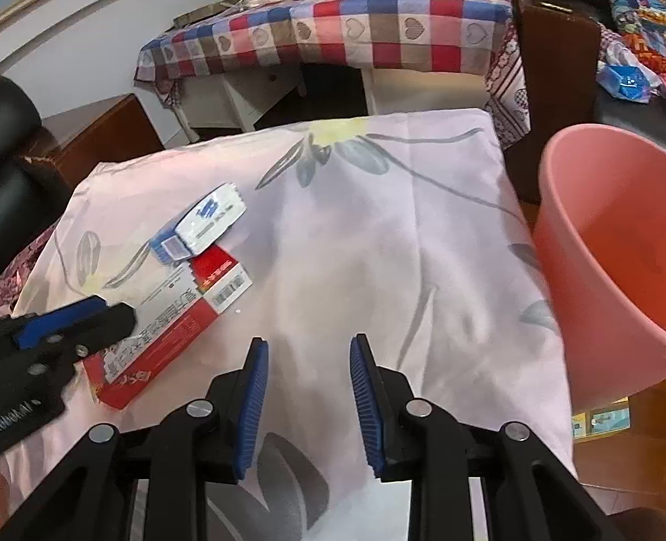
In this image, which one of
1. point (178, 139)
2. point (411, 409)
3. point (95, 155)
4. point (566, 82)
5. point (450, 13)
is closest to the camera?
point (411, 409)

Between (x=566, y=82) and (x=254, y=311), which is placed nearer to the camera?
(x=254, y=311)

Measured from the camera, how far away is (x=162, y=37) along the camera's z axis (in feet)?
3.120

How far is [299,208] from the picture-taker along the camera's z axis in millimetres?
258

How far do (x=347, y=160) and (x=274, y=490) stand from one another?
0.793 ft

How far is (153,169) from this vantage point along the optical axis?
0.334 metres

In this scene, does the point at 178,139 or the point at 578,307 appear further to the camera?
the point at 178,139

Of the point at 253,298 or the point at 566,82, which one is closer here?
the point at 253,298

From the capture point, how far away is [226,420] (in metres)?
0.077

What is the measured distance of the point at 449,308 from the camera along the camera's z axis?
188mm

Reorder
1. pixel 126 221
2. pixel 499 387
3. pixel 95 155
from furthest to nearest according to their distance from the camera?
1. pixel 95 155
2. pixel 126 221
3. pixel 499 387

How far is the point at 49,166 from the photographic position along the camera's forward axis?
355 millimetres

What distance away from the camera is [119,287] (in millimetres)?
251

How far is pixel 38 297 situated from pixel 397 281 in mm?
366

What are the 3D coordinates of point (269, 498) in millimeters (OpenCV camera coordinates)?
(-30, 119, 142)

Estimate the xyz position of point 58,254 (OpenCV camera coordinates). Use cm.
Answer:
(-32.2, -1.7, 29.7)

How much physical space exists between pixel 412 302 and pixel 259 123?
4.395 ft

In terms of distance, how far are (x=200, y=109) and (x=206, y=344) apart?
130.2 cm

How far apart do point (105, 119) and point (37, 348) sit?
0.459 m

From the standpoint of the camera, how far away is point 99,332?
0.124 m

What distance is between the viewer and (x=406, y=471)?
69 mm

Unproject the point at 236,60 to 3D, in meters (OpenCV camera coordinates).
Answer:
(-0.294, -0.666, 0.877)

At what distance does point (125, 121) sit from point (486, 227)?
521mm
